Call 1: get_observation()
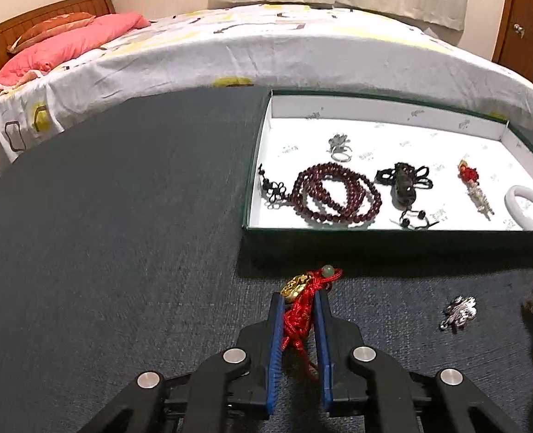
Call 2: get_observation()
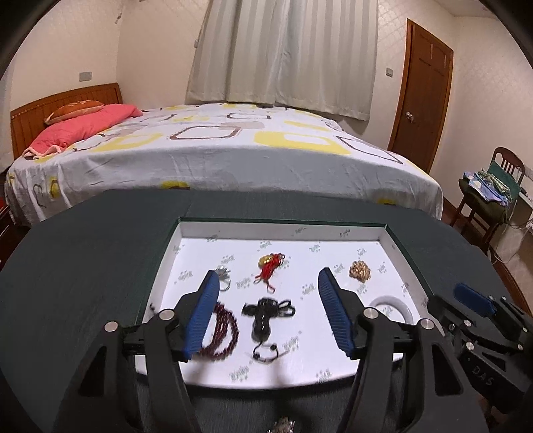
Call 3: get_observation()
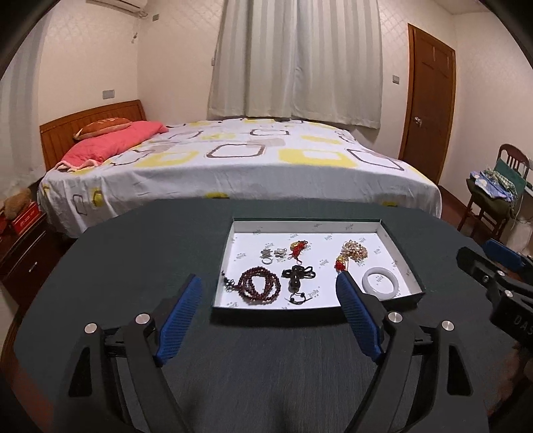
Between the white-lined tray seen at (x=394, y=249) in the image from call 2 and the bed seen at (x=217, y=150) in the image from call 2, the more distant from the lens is the bed.
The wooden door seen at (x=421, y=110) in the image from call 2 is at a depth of 1.49 m.
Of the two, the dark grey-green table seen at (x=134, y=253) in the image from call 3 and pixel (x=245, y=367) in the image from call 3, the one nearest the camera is pixel (x=245, y=367) in the image from call 3.
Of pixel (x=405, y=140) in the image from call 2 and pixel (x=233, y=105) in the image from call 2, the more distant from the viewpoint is pixel (x=405, y=140) in the image from call 2.
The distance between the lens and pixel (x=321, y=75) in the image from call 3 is 1.44 m.
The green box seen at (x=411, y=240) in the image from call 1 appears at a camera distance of 0.14 m.
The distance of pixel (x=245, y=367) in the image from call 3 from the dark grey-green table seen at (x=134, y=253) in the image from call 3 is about 0.32 m.
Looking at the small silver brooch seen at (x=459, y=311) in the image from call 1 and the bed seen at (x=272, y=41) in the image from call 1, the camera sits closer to the small silver brooch.
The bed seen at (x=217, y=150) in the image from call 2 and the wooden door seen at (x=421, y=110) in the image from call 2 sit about 2.32 m from each other.
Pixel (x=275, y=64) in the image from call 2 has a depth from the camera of 1.31 m.
